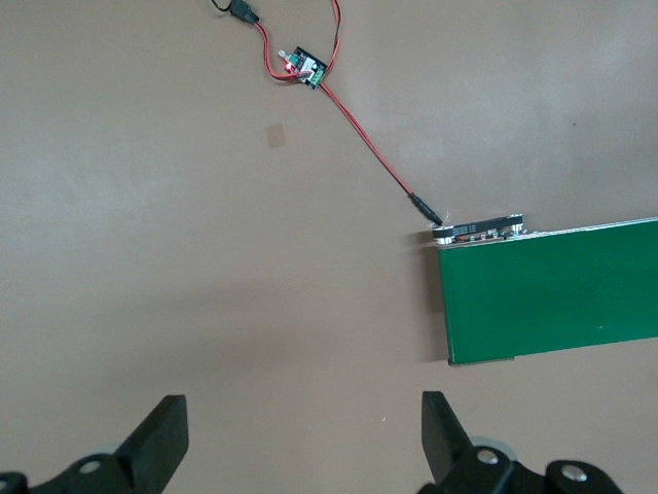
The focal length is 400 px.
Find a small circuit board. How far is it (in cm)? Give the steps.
Location: (300, 62)
Endpoints: (282, 50), (321, 78)
Apparent size = sqrt((321 - 282)^2 + (78 - 50)^2) = 48 px
True size: about 6.5 cm
Distance from the camera = focal length * true size / apparent size = 400 * 6.5 / 48 = 54.2 cm
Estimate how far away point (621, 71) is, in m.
0.522
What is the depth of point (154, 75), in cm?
53.6
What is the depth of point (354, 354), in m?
0.579
